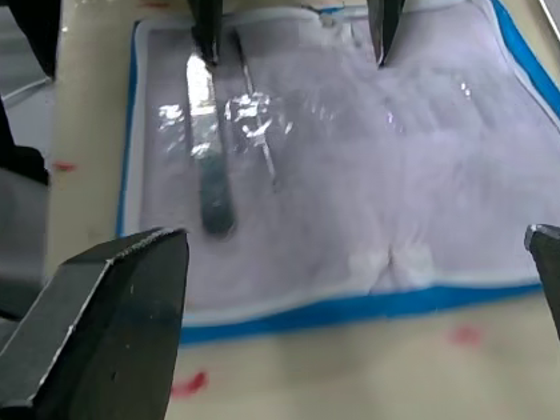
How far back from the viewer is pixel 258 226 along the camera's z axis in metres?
0.183

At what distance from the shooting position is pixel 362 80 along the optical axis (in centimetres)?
22.6

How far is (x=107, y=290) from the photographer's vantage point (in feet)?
0.221

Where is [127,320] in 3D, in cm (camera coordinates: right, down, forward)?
(-2.0, 1.5, 7.0)

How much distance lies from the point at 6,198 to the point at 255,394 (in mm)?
300

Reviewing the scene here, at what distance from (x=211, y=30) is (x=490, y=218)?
0.462ft

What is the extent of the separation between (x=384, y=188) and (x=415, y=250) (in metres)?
0.028

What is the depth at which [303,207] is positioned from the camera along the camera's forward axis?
187 millimetres

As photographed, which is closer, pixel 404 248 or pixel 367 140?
pixel 404 248

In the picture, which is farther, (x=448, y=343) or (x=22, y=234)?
(x=22, y=234)

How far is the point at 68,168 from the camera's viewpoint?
20.8 centimetres

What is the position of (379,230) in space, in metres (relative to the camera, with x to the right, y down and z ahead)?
(0.034, 0.007, 0.180)

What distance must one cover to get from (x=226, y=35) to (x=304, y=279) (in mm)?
133

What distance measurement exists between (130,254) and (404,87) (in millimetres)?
174

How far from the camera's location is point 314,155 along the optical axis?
0.659 feet

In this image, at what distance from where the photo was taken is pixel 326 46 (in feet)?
0.790

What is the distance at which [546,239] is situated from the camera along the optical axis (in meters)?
0.095

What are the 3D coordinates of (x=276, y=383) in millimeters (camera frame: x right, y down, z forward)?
(-1, 50, 152)

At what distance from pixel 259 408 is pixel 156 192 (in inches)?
3.36

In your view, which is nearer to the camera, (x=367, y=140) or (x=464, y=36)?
(x=367, y=140)

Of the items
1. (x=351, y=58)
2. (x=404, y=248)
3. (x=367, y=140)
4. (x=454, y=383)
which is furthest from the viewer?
(x=351, y=58)

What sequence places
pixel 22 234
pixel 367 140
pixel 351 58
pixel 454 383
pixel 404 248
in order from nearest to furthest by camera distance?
pixel 454 383
pixel 404 248
pixel 367 140
pixel 351 58
pixel 22 234

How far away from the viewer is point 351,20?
9.95 inches
